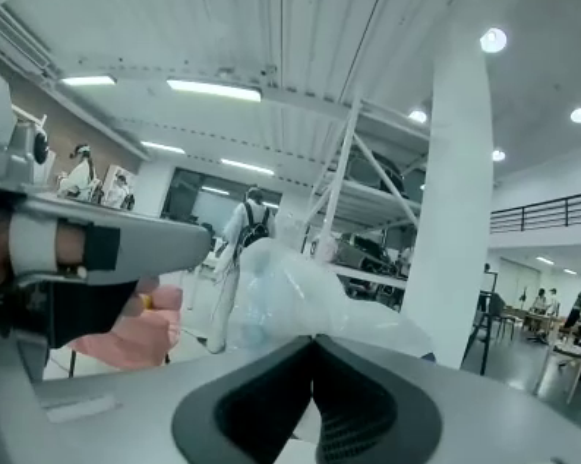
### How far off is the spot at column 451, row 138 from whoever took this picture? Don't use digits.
Eighty-five centimetres.

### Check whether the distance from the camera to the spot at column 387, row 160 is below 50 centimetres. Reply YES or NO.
NO.

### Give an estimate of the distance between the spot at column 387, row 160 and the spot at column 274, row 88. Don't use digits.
Two hundred twelve centimetres.

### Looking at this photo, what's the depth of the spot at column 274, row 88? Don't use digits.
Two hundred fifty-three centimetres.

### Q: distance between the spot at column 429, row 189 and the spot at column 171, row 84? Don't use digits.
Two hundred ninety-six centimetres.

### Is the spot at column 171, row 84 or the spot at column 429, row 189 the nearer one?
The spot at column 429, row 189.

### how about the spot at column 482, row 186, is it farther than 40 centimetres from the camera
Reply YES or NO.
YES.

